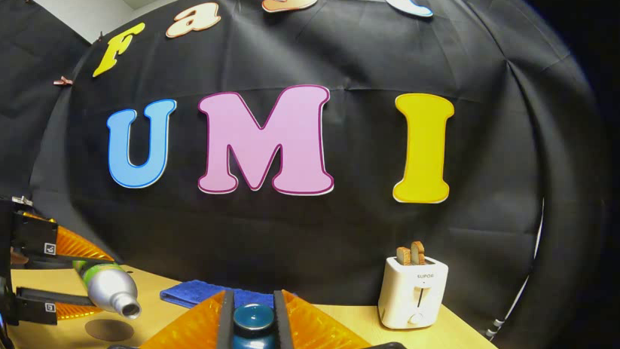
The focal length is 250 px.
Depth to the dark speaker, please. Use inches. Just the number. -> dark speaker not found
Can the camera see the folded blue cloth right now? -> yes
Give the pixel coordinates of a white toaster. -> (413, 291)
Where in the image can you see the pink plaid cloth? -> no pink plaid cloth visible
